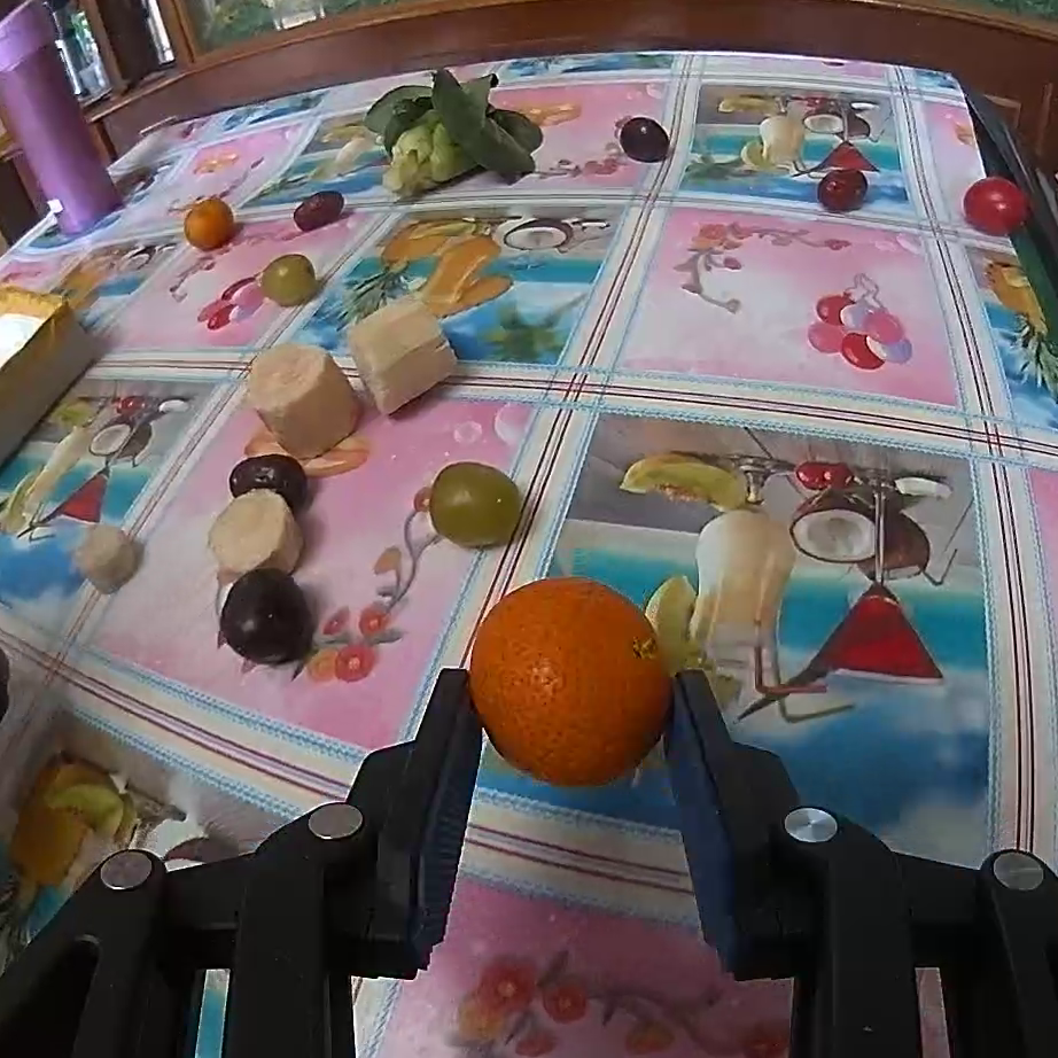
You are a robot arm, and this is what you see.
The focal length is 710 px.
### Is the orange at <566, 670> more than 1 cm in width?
Yes.

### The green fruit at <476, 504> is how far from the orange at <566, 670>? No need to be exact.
Approx. 10 cm.

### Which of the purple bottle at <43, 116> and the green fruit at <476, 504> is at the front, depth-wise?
The green fruit.

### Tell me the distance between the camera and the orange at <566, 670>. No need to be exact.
Approx. 10 cm.

